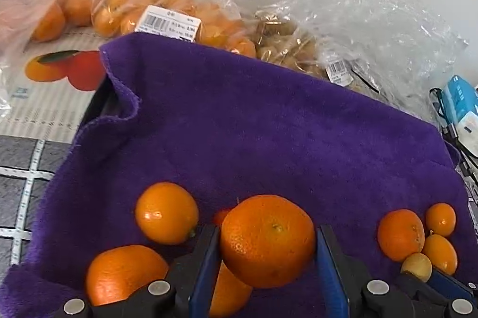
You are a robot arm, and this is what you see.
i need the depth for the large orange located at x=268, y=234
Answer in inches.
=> 4.1 in
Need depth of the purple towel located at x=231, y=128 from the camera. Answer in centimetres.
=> 21.9 cm
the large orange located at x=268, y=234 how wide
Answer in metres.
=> 0.036 m
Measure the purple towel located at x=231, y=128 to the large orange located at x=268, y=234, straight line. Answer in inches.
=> 5.1 in
